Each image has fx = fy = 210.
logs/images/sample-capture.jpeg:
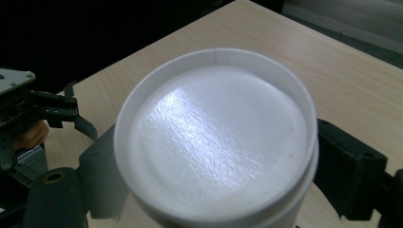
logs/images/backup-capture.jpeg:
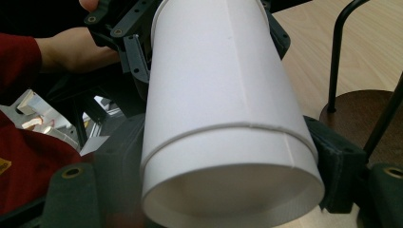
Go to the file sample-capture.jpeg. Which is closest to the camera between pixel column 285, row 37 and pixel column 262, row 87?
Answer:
pixel column 262, row 87
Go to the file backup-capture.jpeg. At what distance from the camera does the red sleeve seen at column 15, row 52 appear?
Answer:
approx. 14 in
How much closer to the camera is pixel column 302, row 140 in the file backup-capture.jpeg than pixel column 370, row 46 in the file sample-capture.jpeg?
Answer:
52 in
